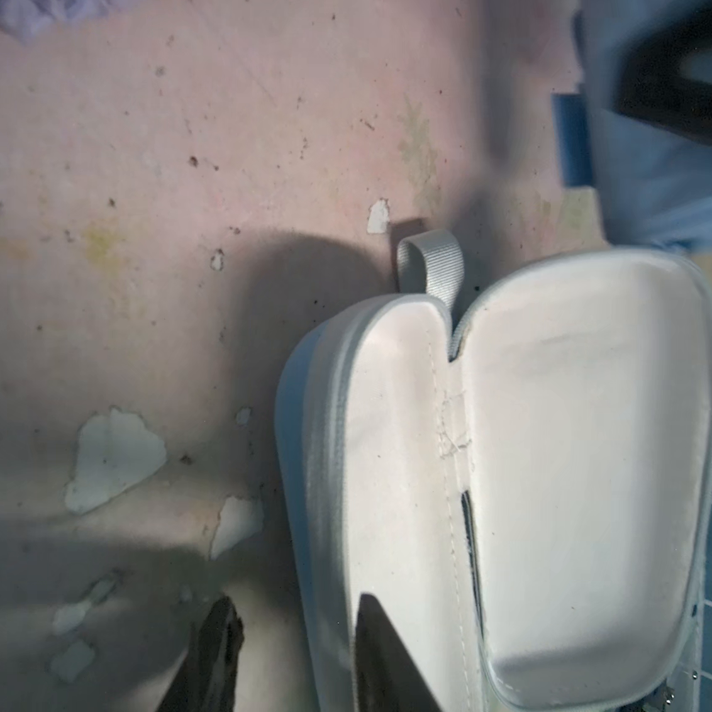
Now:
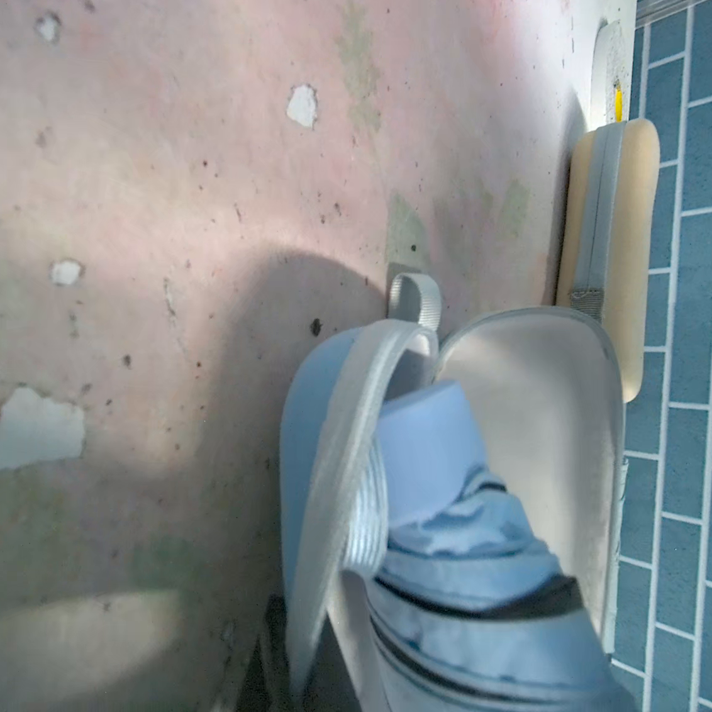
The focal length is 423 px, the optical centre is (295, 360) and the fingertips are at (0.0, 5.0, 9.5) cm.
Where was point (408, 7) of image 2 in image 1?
[457, 77]
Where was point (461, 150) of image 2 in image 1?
[516, 176]
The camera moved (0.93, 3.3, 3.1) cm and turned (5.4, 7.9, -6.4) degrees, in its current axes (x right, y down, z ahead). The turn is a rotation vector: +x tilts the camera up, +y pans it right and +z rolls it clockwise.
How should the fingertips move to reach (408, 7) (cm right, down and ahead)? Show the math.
Match in image 1: (457, 77)
Lens distortion: small
With the camera's turn undone = (457, 77) rotated by (-5.4, -7.9, 6.4) degrees = (412, 157)
Disparity in y = 157 - 7 = 150 px
Pixels from centre = 157 - 360 = -203 px
Depth = (focal length * move down - pixels from centre * move ahead) / disparity = (423 * 3.3 - (-203) * 3.1) / 150 = (1395.9 - (-629.3)) / 150 = 2025.2 / 150 = 13.5 cm
Right of the camera ~ 3.6 cm
Down from the camera ~ -10.6 cm
From the fingertips = (right, down, depth) - fingertips = (3.6, -10.6, 13.5) - (0.0, 5.0, 9.5) = (3.6, -15.6, 4.0) cm
Is that point where the fingertips would close? no
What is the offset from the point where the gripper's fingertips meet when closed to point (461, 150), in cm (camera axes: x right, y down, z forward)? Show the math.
Match in image 1: (516, 176)
Lens distortion: small
With the camera's turn undone = (516, 176) rotated by (-5.4, -7.9, 6.4) degrees = (456, 251)
Disparity in y = 251 - 150 = 101 px
Pixels from centre = 251 - 360 = -109 px
Depth = (focal length * move down - pixels from centre * move ahead) / disparity = (423 * 3.3 - (-109) * 3.1) / 101 = (1395.9 - (-337.9)) / 101 = 1733.8 / 101 = 17.2 cm
Right of the camera ~ 6.8 cm
Down from the camera ~ -8.0 cm
From the fingertips = (right, down, depth) - fingertips = (6.8, -8.0, 17.2) - (0.0, 5.0, 9.5) = (6.8, -13.0, 7.7) cm
Is that point where the fingertips would close? no
